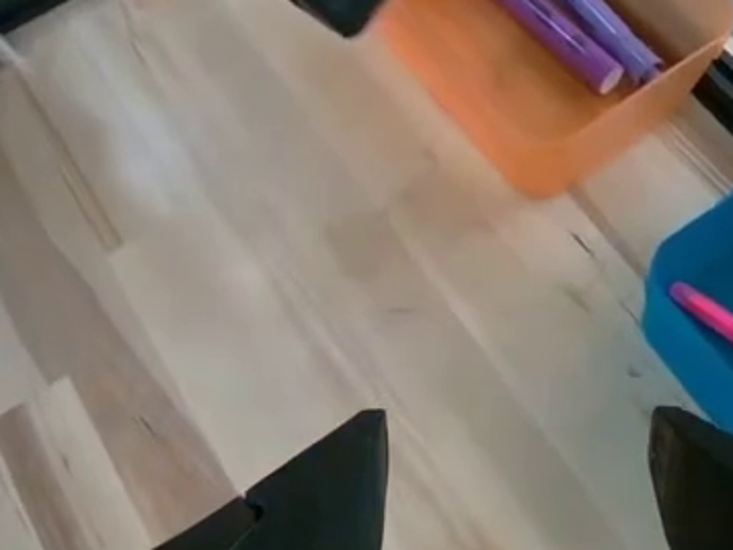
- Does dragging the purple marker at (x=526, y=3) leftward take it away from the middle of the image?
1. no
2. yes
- 1. no
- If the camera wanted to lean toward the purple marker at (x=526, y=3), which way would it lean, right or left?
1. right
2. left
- 1. right
